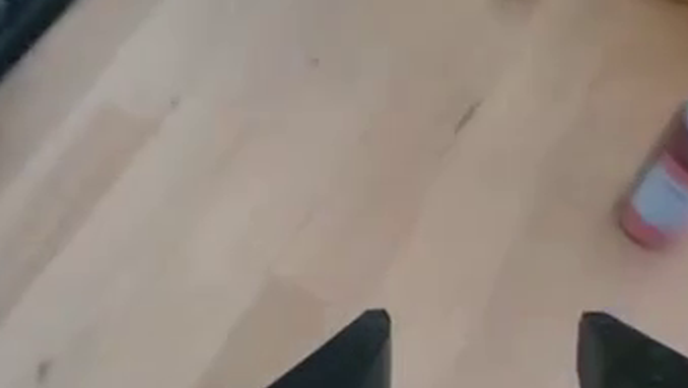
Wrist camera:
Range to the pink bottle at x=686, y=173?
0.243m
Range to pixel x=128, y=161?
0.344m
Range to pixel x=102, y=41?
0.386m
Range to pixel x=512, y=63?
0.354m
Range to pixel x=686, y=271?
0.289m
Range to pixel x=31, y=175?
0.345m
